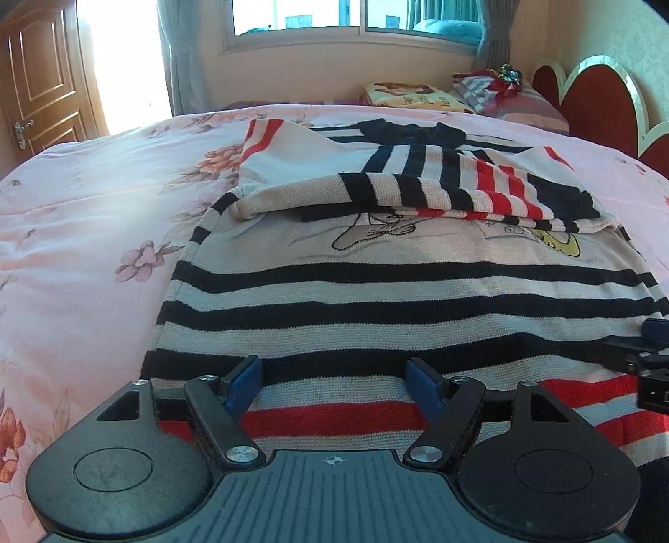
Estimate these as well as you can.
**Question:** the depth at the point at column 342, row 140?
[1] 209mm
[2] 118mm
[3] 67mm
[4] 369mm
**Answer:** [4]

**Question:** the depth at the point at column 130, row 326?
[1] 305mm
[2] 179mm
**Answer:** [2]

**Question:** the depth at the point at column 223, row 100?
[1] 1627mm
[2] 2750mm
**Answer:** [1]

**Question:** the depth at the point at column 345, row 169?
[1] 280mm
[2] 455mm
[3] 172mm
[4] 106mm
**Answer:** [1]

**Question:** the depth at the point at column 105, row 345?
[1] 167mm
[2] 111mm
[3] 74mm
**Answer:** [1]

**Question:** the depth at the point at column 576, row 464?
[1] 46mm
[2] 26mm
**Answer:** [1]

